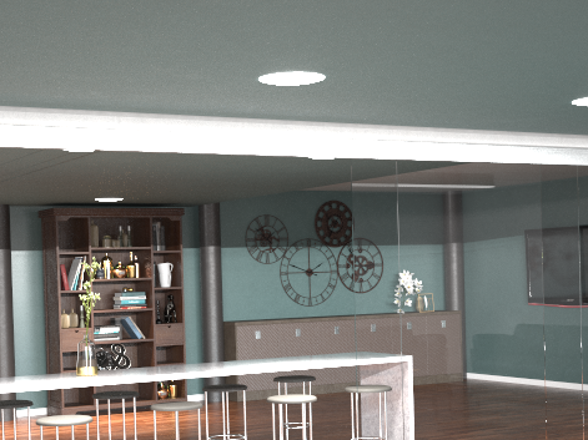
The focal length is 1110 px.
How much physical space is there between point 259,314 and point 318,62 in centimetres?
822

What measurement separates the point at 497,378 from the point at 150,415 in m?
5.07

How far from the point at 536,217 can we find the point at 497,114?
111 centimetres

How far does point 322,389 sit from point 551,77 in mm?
7871

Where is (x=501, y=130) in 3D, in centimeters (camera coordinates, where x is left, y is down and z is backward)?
(-110, -47, -593)

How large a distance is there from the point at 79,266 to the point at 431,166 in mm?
5454

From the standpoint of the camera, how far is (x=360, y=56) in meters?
3.80

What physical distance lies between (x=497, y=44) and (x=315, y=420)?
647 cm

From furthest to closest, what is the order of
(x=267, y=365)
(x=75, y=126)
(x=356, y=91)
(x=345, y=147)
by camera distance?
(x=267, y=365), (x=345, y=147), (x=75, y=126), (x=356, y=91)

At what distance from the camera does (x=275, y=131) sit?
5.28 meters

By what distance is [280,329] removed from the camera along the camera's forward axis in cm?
1159

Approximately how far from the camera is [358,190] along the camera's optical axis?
5634 mm

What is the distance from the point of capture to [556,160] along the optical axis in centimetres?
629

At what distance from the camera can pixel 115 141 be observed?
16.2ft

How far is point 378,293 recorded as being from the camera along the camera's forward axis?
5.66 metres

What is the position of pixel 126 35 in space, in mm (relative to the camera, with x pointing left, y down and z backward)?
(501, -550, -3350)

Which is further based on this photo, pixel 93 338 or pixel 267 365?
pixel 93 338

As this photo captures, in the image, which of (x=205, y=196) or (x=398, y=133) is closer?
(x=398, y=133)

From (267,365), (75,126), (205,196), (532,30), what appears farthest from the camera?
(205,196)

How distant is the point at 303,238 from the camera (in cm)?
1228

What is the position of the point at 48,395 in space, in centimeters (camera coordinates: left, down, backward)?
(238, 170, -1059)

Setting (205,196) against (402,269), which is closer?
(402,269)

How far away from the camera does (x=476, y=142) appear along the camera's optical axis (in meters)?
5.91
